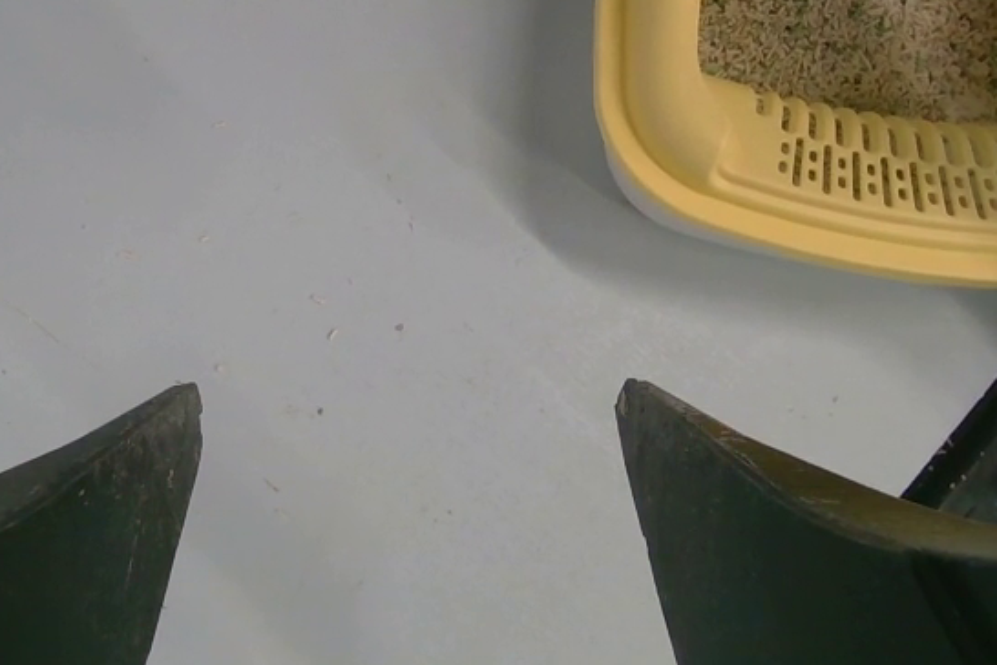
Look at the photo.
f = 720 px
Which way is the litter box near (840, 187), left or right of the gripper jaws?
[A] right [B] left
[A] right
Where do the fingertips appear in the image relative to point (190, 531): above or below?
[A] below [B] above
[B] above
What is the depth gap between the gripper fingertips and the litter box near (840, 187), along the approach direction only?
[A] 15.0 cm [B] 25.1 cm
[A] 15.0 cm
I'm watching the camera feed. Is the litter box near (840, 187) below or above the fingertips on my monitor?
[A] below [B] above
[B] above
